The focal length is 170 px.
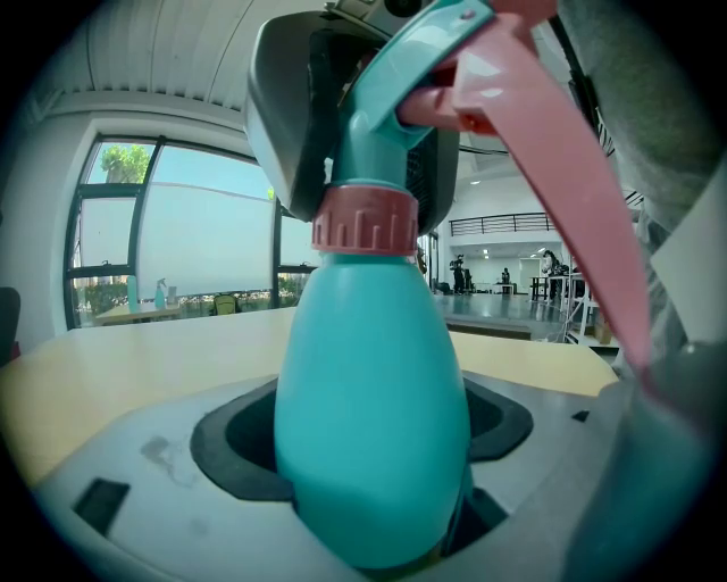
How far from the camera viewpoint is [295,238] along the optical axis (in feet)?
8.150

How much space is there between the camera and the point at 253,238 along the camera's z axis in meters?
2.035

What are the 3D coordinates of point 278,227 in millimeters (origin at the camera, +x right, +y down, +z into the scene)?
(-1280, -910, 2245)

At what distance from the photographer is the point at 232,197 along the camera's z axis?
5.721ft

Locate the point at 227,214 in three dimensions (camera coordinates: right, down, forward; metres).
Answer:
(-1.791, -0.981, 1.737)

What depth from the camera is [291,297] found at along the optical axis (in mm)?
2520

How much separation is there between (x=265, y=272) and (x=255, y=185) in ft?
4.115

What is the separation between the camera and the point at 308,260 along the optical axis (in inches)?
105.71

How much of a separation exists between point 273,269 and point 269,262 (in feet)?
0.430

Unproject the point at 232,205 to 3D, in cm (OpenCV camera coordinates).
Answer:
(-176.3, -111.8, 176.3)

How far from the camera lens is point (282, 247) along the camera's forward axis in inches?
91.96

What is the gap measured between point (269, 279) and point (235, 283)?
1.553 ft

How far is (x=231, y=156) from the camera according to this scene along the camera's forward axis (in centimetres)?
158.3

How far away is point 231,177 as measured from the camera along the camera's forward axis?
1.679 m

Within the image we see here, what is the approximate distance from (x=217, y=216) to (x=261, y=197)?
67.7 centimetres

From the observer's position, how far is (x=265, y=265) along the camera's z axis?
2191mm
